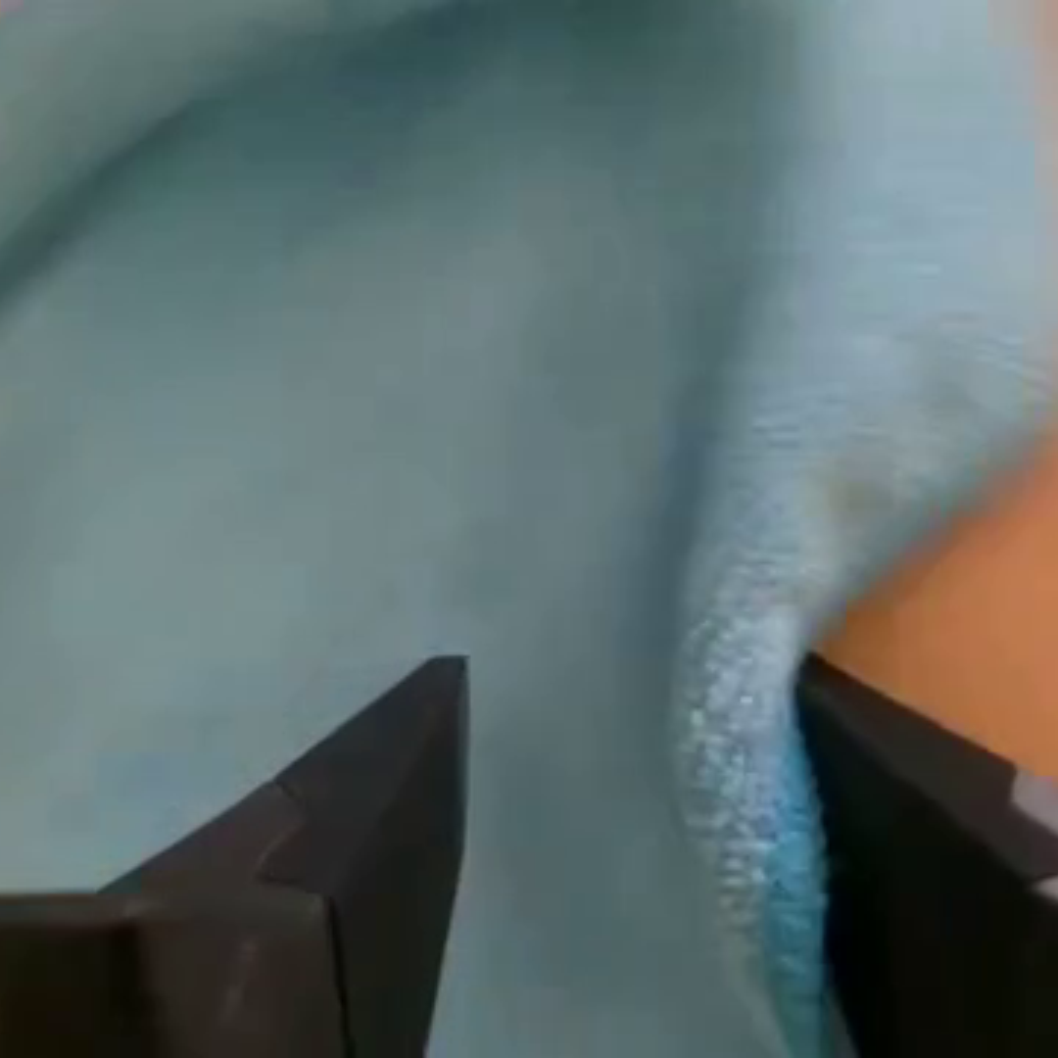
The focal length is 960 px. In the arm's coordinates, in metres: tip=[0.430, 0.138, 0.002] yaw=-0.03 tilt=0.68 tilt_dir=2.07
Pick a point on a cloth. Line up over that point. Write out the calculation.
Cloth: pixel (271, 348)
Where the gripper would land: (638, 698)
Error right in the image ~ -0.057 m
Error up in the image ~ 0.054 m
Image right, in the arm's axes = (cos(yaw), sin(yaw)) = (cos(-0.03), sin(-0.03)) = (1.000, -0.030)
Image up, in the arm's axes = (-sin(yaw), cos(yaw)) = (0.030, 1.000)
Move = error right * image right + error up * image up = -0.057 * (1.000, -0.030) + 0.054 * (0.030, 1.000) = (-0.055, 0.056) m
Target = tip + move = (0.430, 0.138) + (-0.055, 0.056) = (0.375, 0.194) m
Length of the move = sqrt((-0.055)**2 + 0.056**2) = 0.078 m
Lined up before the move (within 0.02 m)? 0.078 >= 0.02, so no
